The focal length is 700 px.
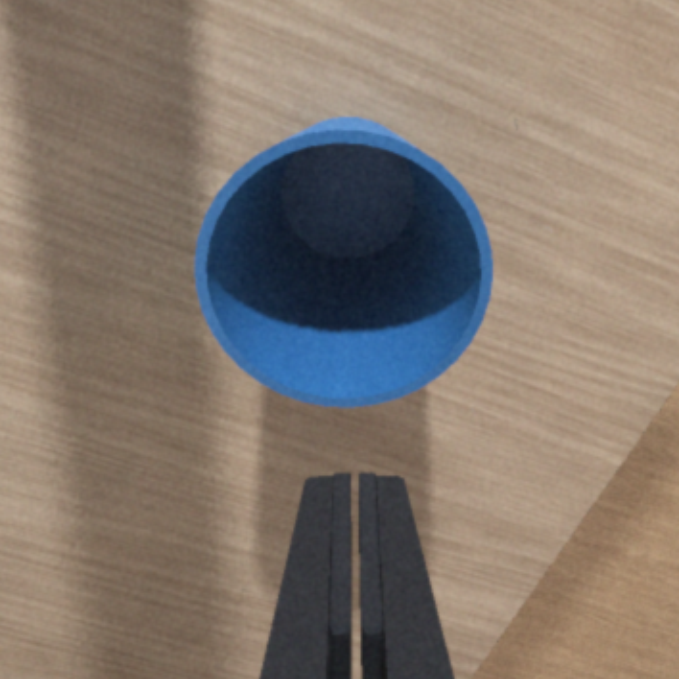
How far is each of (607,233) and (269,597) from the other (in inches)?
9.07

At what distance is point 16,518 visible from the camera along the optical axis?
0.327 metres

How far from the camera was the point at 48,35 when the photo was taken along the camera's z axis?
0.232m

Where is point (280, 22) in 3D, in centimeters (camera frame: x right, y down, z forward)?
(-1.9, -10.3, 22.8)

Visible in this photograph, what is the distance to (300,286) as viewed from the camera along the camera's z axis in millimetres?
235

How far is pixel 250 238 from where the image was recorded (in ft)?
0.707

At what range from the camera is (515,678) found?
4.329 feet

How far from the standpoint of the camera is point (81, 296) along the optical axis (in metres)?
0.275

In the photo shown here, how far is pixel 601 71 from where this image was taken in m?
0.232

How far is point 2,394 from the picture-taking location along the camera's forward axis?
11.66 inches

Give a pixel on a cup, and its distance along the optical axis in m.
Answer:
(344, 265), 0.256 m

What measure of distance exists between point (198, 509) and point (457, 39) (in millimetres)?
223

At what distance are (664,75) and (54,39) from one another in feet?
0.663

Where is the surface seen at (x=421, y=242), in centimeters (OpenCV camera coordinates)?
(2.7, -3.2, 23.5)
